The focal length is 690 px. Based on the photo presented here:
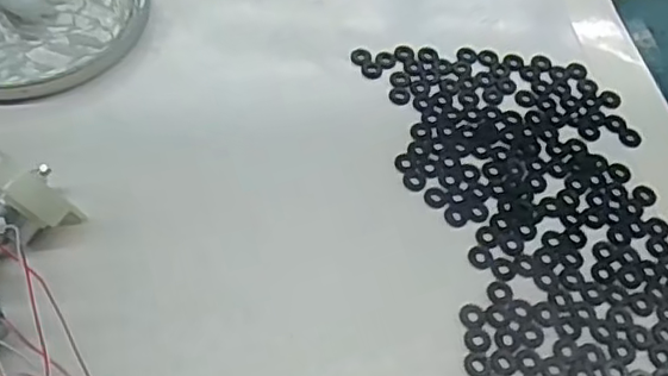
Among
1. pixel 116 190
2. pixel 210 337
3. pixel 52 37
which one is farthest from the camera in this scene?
pixel 52 37

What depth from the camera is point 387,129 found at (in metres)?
0.335

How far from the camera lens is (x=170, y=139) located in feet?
1.057

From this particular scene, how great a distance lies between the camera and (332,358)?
26.9 centimetres

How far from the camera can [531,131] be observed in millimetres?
341

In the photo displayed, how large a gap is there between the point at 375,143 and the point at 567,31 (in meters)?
0.137

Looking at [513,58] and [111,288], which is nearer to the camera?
[111,288]

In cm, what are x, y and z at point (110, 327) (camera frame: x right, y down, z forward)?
(-8.6, 5.4, 26.6)

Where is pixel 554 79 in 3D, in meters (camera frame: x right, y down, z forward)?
(0.115, -0.057, 0.363)

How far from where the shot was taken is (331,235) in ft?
0.986

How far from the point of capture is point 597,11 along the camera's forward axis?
0.395m

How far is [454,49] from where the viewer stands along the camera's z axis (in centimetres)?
36.7

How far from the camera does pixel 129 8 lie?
14.26 inches

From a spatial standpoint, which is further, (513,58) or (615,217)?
(513,58)

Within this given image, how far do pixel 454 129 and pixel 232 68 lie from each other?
115 mm

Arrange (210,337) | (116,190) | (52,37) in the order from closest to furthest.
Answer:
(210,337)
(116,190)
(52,37)

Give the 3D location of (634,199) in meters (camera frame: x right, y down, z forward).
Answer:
(0.139, 0.005, 0.323)

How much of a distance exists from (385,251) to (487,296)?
1.82 inches

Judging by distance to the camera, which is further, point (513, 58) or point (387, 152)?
point (513, 58)

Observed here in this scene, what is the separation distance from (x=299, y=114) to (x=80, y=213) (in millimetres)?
112

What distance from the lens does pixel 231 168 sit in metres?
0.317

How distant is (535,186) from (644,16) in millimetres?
146

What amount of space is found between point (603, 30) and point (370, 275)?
204 mm
